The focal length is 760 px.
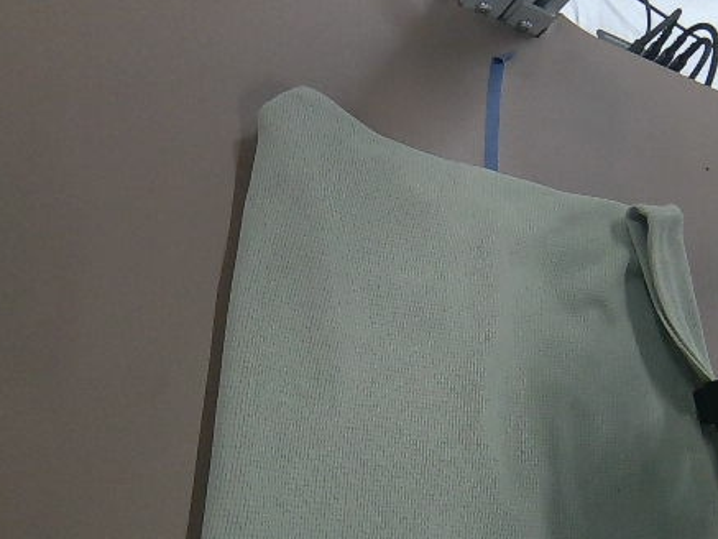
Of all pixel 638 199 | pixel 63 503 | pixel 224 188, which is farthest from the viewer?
pixel 638 199

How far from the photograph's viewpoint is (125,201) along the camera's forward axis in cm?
37.3

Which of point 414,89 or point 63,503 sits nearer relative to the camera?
point 63,503

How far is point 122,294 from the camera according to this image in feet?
1.164

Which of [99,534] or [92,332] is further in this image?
[92,332]

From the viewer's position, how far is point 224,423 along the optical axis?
34.9 centimetres

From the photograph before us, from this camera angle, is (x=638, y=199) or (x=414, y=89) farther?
(x=638, y=199)

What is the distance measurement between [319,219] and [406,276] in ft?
0.189

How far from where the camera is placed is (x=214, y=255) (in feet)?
1.251

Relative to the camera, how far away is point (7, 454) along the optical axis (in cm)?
31.0

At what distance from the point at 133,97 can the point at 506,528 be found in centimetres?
29.1

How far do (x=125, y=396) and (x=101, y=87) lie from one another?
15.7 cm

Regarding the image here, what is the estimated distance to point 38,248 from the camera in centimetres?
34.7

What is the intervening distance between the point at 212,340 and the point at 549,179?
0.821 ft

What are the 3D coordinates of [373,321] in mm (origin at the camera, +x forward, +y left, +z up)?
(404, -8, -27)

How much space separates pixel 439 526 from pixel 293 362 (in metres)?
0.109

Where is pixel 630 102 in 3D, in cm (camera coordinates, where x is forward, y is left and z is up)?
(55.6, -19.5, 12.0)

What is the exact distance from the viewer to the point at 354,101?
45.4 cm

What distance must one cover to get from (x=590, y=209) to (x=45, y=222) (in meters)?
0.329

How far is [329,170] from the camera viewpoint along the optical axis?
425 millimetres

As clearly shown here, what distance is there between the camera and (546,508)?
1.315ft

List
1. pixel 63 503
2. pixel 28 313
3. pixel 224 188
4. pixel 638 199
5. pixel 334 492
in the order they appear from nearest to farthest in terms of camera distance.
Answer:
pixel 63 503 < pixel 28 313 < pixel 334 492 < pixel 224 188 < pixel 638 199

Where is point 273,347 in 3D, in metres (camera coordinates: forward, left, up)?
(0.373, 0.042, -0.038)
